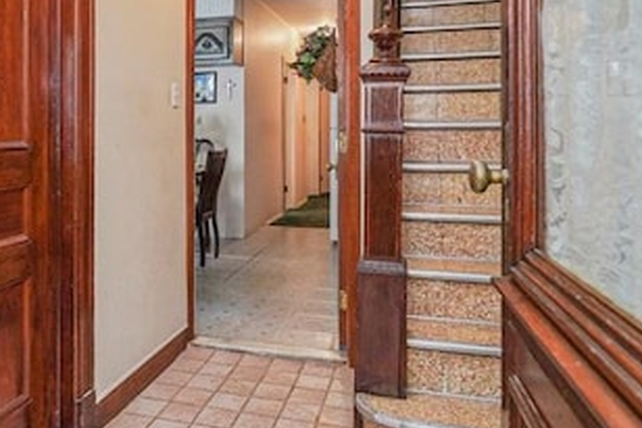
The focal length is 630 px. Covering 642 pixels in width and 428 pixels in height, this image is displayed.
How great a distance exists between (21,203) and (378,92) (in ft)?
4.23

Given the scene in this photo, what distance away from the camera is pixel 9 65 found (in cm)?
182

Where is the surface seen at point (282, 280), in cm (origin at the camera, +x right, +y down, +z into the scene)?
(-31, 46, 466)

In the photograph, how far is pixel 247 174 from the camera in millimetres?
6271

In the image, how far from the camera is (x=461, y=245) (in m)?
2.80

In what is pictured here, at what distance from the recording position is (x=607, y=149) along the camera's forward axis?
815 mm

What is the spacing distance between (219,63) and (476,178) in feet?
16.5

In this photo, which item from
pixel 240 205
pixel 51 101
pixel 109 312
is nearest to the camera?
pixel 51 101

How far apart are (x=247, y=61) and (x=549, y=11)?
5.45 meters

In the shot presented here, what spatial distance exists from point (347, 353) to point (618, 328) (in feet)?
8.41

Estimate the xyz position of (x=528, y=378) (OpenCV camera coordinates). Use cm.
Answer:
(29, 23, 105)

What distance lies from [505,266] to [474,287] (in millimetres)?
1420

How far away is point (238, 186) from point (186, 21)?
3156 millimetres

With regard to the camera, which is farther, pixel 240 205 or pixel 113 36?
pixel 240 205

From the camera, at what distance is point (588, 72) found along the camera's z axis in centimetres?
86

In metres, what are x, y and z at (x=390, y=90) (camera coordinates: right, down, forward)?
(0.23, -0.44, 2.26)

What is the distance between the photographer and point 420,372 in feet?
8.07

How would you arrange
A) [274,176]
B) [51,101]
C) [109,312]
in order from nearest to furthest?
[51,101] → [109,312] → [274,176]

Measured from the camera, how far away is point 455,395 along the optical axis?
8.01ft

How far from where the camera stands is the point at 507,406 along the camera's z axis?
1.25 meters

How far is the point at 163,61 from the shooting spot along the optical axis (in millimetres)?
2843

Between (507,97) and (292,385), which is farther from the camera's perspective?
(292,385)

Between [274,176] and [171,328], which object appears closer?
[171,328]
